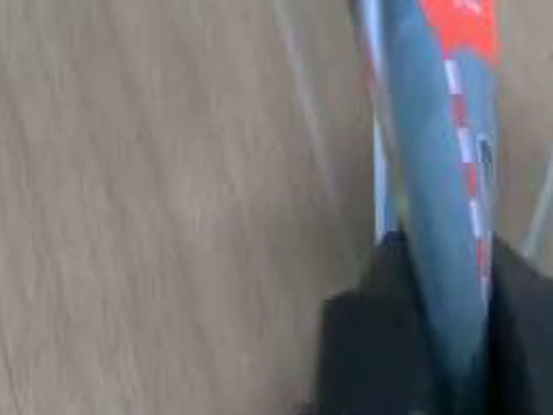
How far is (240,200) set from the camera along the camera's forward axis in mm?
156

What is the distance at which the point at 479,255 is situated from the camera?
106 millimetres

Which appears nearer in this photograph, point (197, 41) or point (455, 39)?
point (455, 39)

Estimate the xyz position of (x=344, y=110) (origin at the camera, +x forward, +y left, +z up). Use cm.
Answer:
(15.8, -1.6, 1.7)

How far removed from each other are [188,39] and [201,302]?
51mm

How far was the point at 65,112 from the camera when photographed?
174mm

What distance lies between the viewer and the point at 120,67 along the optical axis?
0.570 ft

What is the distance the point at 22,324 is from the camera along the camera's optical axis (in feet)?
0.524

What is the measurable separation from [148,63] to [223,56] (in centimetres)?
1.9

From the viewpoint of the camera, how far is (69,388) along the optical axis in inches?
6.00

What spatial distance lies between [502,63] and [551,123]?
0.016 meters

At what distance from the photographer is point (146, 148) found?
165mm

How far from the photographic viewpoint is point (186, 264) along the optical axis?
0.505 feet

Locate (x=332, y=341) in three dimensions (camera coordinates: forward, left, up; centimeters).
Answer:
(10.0, -0.8, -1.5)

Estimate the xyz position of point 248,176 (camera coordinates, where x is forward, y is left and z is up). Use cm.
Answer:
(15.7, 0.6, 0.5)

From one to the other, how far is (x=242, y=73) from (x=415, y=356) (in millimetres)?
85

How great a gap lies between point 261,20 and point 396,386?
95 millimetres

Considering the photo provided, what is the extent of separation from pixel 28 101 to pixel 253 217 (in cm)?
6.3

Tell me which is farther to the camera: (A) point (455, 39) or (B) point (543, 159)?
(B) point (543, 159)

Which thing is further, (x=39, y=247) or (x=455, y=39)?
(x=39, y=247)

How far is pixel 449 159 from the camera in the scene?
10.9 cm
